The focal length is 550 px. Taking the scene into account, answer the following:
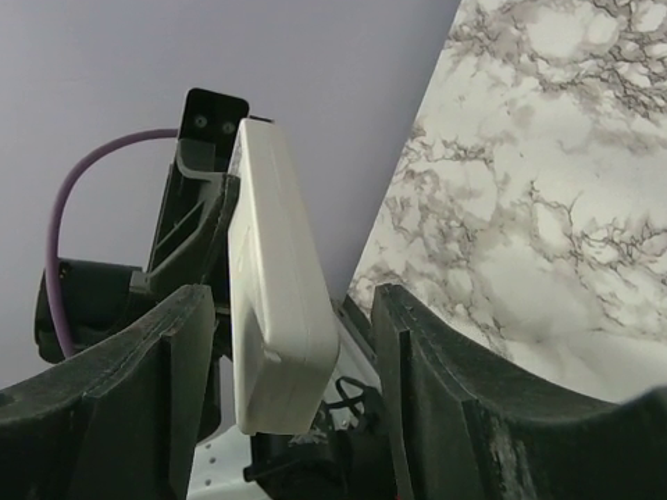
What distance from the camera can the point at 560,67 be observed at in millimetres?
463

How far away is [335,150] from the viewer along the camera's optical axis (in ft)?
2.330

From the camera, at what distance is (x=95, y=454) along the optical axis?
0.069m

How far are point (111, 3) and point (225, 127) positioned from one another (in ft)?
1.138

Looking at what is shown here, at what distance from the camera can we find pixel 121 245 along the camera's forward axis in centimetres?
67.4

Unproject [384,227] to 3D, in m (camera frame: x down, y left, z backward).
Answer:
(-0.029, -0.063, -0.683)

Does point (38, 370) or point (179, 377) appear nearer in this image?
point (179, 377)

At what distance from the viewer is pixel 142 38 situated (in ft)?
1.956

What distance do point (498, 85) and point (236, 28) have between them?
0.997 ft

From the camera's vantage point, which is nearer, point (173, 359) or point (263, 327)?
point (173, 359)

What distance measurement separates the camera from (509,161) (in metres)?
0.495

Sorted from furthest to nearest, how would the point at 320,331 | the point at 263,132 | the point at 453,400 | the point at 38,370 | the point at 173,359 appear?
1. the point at 38,370
2. the point at 263,132
3. the point at 320,331
4. the point at 173,359
5. the point at 453,400

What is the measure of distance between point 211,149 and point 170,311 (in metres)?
0.209

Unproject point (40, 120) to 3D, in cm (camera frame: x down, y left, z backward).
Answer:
(-14.6, 33.0, -59.5)

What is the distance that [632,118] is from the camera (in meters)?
0.385

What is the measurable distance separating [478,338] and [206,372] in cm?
38.0

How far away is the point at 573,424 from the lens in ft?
0.141

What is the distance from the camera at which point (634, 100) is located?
0.387m

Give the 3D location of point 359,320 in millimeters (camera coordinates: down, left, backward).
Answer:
(87, -32, -690)

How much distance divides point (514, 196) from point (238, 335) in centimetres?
37.3

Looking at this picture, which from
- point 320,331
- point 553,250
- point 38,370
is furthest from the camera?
point 38,370

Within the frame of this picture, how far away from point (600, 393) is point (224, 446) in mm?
302

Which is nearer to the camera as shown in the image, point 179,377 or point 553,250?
point 179,377
